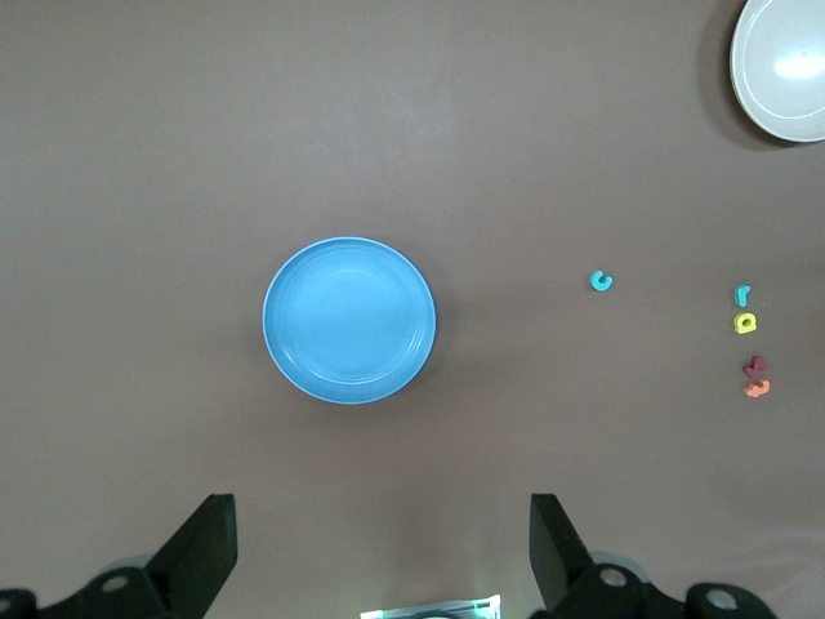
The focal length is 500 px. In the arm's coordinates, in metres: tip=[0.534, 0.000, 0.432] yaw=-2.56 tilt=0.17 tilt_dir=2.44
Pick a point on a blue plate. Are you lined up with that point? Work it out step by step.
Blue plate: pixel (348, 303)
Going straight down, the gripper lands at: (389, 276)
Error right in the picture ≈ -0.049 m
Error up in the picture ≈ -0.031 m
Picture right, in the arm's axes = (cos(yaw), sin(yaw)) = (cos(-2.56), sin(-2.56)) = (-0.836, -0.549)
Picture up, in the arm's axes = (-sin(yaw), cos(yaw)) = (0.549, -0.836)
Move = error right × picture right + error up × picture up = -0.049 × (-0.836, -0.549) + (-0.031) × (0.549, -0.836) = (0.024, 0.053) m
New position = tip + move = (0.534, 0.000) + (0.024, 0.053) = (0.558, 0.053) m
Distance to move = √(0.024² + 0.053²) = 0.058 m
Lined up (within 0.02 m)? 0.058 ≥ 0.02, so no
